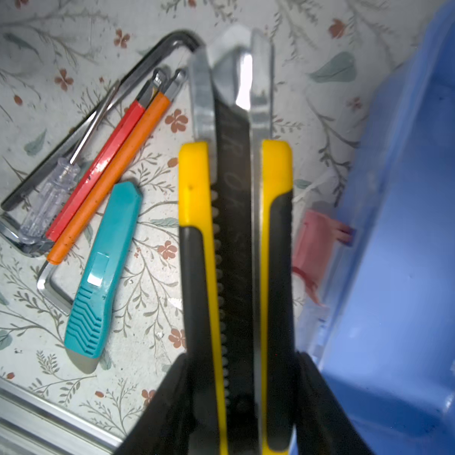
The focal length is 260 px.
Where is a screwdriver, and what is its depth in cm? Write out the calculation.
Pixel: (61, 181)
Edge pixels: (26, 242), (117, 82)
Size in the image = √((117 − 26)² + (242 − 82)²) = 184 px
True size ≈ 14.1 cm
Distance from the camera = focal length × true size ÷ size in the image = 260 × 14.1 ÷ 184 = 19.9 cm
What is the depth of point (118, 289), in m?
0.220
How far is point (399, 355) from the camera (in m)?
0.206
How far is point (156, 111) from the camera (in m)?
0.188
